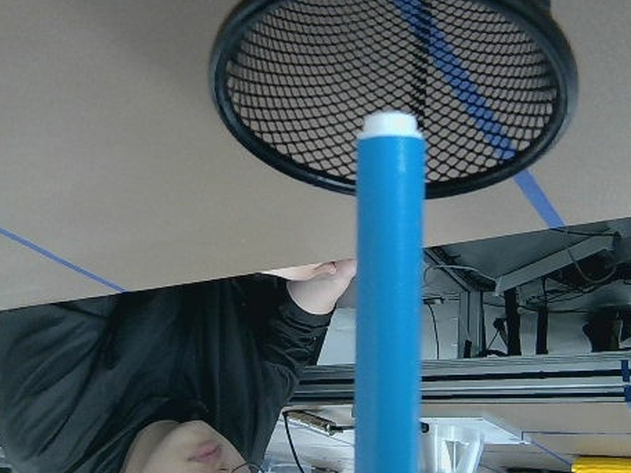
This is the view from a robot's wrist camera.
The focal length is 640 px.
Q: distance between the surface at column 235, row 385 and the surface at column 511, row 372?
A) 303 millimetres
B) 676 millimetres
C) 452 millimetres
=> C
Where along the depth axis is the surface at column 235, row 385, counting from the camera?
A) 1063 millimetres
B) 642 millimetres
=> A
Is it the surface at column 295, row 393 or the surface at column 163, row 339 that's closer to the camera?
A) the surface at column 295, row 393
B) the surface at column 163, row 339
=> B
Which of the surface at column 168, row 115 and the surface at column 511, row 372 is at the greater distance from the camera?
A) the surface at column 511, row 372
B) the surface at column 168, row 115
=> A
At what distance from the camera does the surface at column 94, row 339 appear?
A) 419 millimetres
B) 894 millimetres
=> B
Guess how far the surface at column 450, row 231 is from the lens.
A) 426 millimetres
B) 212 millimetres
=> A
